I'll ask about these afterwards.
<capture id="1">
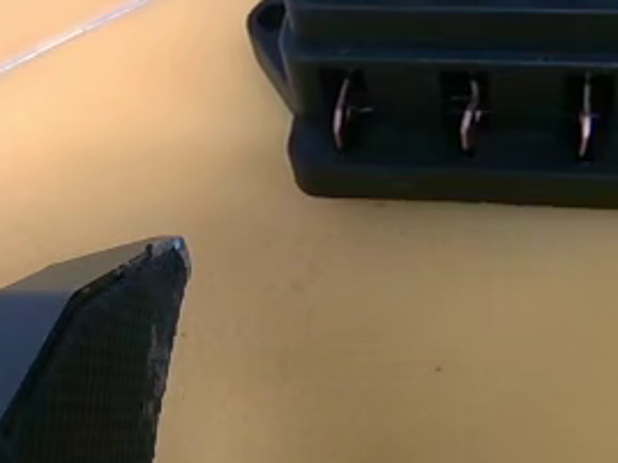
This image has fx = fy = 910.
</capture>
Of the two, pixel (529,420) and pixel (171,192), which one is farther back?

Pixel (171,192).

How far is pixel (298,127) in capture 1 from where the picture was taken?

0.122 m.

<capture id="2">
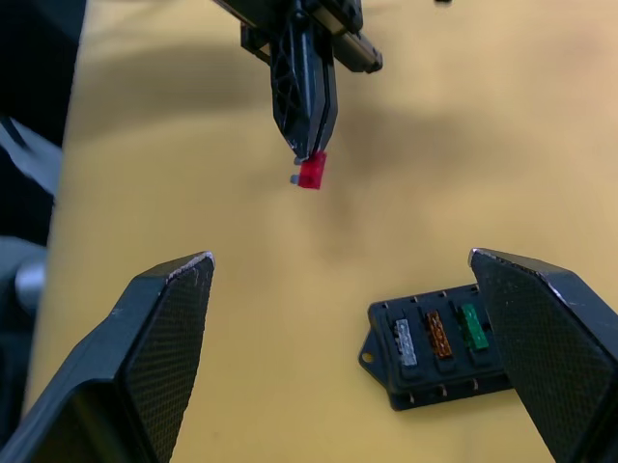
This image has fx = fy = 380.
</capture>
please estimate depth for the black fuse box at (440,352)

0.162 m.

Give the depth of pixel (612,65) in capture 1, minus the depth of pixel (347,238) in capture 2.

-0.116 m.

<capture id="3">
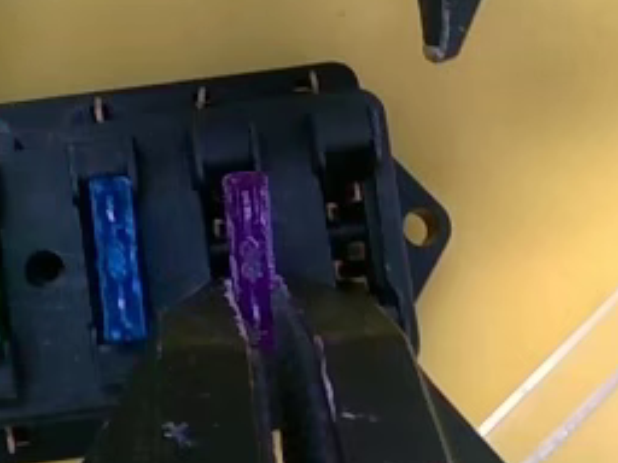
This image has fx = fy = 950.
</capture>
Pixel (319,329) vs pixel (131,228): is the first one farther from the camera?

No.

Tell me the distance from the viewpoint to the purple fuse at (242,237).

0.109 m.

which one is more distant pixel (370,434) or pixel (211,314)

Pixel (211,314).

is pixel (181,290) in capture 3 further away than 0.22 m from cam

No.

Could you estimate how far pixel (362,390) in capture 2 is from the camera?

0.181 m.

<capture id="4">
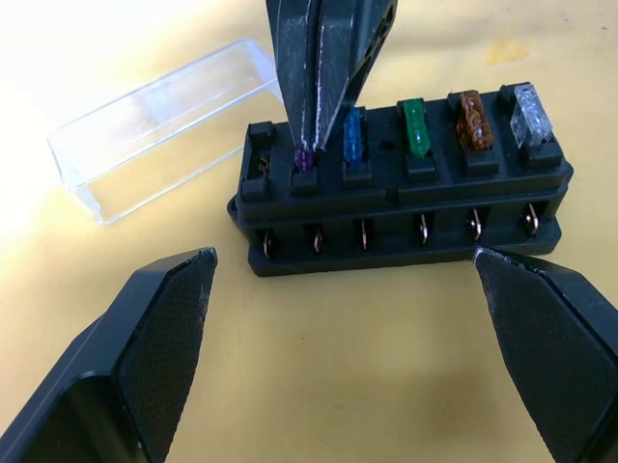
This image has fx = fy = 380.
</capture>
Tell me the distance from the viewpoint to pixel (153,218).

0.150 m.

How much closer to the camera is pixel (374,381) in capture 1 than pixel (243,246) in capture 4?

0.026 m.

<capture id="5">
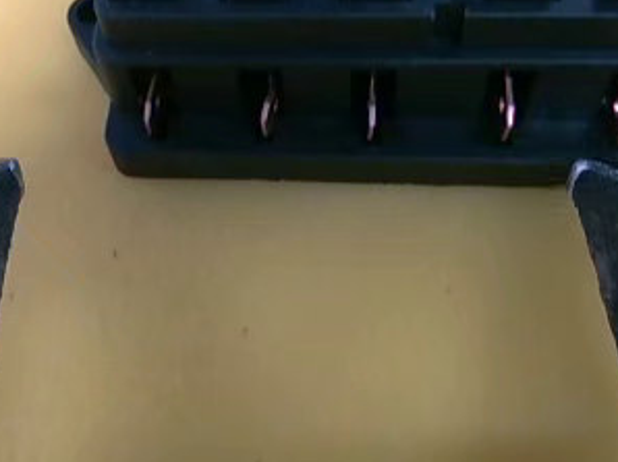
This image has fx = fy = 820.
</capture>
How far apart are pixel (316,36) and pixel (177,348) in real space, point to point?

0.045 m.

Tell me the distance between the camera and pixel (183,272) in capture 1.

0.099 m.

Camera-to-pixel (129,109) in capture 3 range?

0.131 m.

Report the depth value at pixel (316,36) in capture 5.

0.102 m.

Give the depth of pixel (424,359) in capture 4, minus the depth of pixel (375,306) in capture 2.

-0.091 m.

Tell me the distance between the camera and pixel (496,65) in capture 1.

0.105 m.

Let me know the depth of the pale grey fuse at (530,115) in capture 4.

0.102 m.

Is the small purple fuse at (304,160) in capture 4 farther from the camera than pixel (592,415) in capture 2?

Yes.

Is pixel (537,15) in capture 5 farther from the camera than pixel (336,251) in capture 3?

No.

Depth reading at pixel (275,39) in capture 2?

0.196 m.

